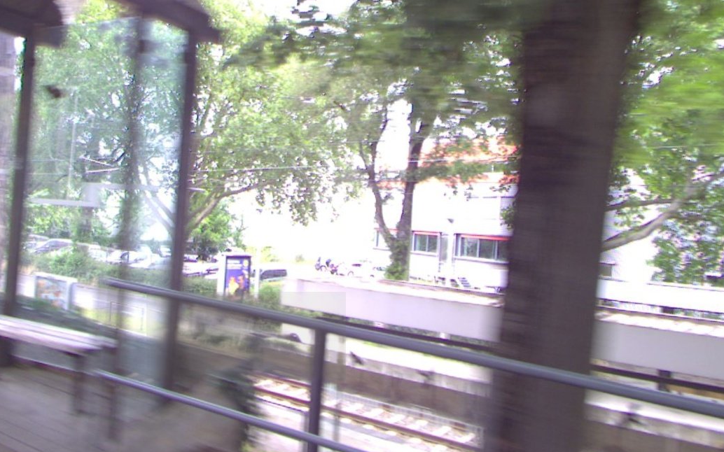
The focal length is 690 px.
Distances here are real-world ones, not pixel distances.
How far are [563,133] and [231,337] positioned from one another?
20596 mm

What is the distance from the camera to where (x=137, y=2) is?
352 centimetres

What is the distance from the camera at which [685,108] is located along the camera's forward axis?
7.04 m

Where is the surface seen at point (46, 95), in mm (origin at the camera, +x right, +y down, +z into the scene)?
(-2108, -837, 4445)

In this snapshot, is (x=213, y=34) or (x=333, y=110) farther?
(x=333, y=110)

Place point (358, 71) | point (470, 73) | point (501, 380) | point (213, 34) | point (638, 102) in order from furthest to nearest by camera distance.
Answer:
1. point (501, 380)
2. point (358, 71)
3. point (213, 34)
4. point (638, 102)
5. point (470, 73)

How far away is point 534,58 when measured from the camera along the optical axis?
3181 millimetres

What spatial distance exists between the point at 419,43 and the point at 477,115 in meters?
4.64

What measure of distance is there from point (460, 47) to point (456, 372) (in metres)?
16.6

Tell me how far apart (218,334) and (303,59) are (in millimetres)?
15945

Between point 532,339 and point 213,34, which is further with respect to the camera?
point 213,34

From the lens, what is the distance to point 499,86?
7.74m

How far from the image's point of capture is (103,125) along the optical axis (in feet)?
141

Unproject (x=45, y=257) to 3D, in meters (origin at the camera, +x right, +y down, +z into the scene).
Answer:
(-21.74, 2.12, 45.76)

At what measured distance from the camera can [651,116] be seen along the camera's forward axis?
21.2ft

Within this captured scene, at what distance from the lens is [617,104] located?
10.7 ft

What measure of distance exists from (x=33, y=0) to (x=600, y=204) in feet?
12.3

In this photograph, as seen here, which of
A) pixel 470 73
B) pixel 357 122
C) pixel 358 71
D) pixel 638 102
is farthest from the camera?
pixel 357 122

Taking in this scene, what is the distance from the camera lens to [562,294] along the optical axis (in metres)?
3.20

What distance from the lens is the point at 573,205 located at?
3222mm

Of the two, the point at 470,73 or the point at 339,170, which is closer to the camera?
the point at 470,73

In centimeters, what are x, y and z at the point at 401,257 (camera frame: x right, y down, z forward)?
(168, 136, 3066)

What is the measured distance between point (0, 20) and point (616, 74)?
375 cm
